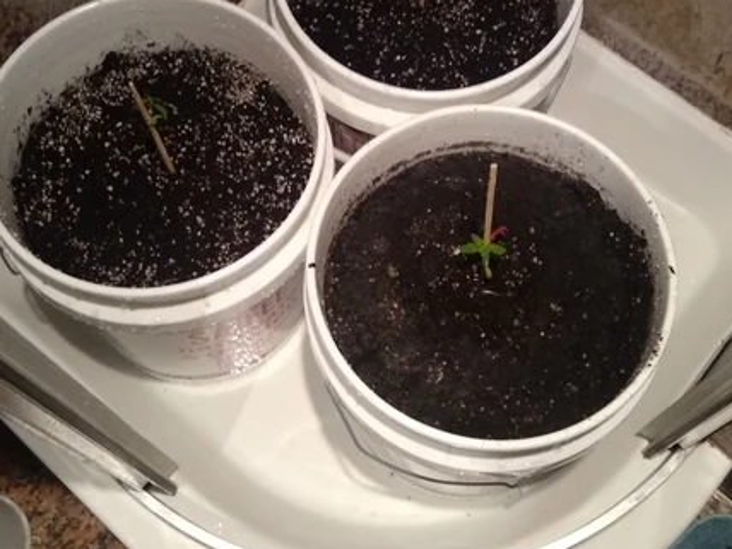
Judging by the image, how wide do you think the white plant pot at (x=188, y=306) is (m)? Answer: 0.297
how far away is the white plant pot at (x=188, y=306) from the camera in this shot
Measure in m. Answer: 1.100
